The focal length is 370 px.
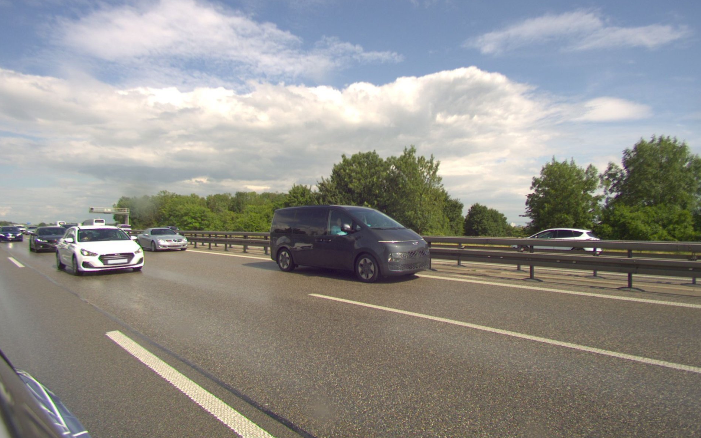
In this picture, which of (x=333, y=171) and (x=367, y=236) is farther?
(x=333, y=171)

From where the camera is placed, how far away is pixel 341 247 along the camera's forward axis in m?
9.47

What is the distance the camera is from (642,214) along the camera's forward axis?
27632 millimetres

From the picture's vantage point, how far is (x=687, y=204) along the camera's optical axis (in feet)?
91.4

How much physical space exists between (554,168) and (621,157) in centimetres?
624

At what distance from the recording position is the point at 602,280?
9472mm

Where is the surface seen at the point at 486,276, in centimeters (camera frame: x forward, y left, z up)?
(1016, -371, -151)

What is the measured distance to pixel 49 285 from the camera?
902cm

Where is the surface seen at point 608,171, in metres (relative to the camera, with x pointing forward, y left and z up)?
(32.61, -22.42, 3.99)

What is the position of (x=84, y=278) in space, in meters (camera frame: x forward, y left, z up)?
(10.58, 7.71, -1.67)

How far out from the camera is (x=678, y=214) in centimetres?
2722

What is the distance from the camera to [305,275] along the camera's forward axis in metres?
10.2

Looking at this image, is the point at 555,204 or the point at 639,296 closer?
the point at 639,296

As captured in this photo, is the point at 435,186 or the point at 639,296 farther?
the point at 435,186

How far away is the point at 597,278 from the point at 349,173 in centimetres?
4056

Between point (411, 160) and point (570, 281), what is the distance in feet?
117

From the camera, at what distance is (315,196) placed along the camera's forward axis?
51.9 meters

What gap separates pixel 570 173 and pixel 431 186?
56.1ft

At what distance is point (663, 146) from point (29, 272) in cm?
4099

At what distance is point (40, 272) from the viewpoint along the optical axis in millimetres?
11899

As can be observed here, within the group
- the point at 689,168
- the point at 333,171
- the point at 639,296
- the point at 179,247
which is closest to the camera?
the point at 639,296

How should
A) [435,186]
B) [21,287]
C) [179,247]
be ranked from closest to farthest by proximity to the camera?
[21,287] → [179,247] → [435,186]

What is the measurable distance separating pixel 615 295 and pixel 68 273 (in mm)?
14088
